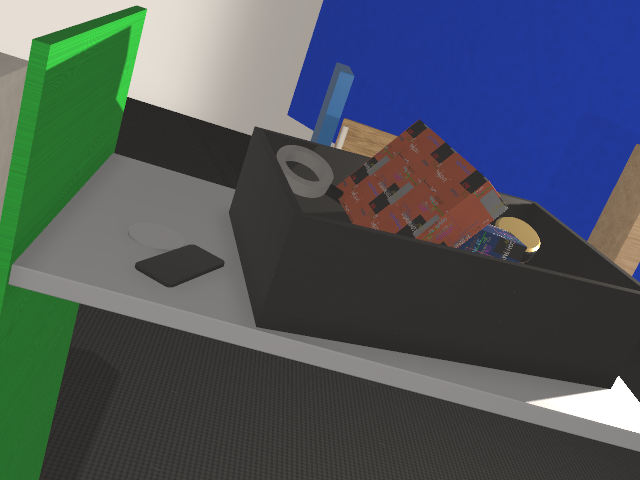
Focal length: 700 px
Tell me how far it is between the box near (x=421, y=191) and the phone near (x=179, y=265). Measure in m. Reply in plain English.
Roughly 0.377m.
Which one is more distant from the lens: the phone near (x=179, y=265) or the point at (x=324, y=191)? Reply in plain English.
My answer is the point at (x=324, y=191).
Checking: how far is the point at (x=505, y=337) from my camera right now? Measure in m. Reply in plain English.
The camera is 1.043m from the point at (x=505, y=337).
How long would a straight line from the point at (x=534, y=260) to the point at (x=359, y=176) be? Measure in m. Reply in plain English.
Close to 0.408m.
